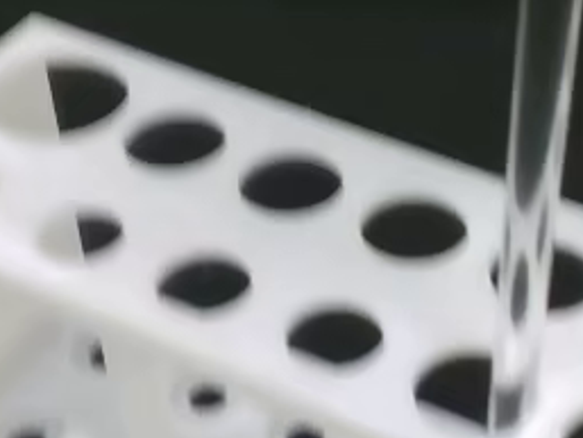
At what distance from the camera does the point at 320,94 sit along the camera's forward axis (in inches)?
17.74

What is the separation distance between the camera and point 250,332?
256 mm

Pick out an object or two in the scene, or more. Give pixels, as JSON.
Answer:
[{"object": "glass rod", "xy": [536, 85]}]

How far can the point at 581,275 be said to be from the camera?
11.16 inches

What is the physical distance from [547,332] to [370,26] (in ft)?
0.80

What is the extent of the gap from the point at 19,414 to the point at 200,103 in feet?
0.33

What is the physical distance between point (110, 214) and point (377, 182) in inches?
2.14

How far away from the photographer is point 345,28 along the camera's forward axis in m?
0.48

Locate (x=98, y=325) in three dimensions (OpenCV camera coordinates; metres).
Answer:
(-0.036, 0.020, 0.263)

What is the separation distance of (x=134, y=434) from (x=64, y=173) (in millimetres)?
55

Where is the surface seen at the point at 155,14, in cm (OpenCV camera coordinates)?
(-4.7, -7.1, 48.5)

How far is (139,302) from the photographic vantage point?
0.26 metres

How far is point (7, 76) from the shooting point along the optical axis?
318 millimetres

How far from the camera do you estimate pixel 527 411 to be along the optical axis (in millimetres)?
237

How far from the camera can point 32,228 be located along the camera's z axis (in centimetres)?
27.8
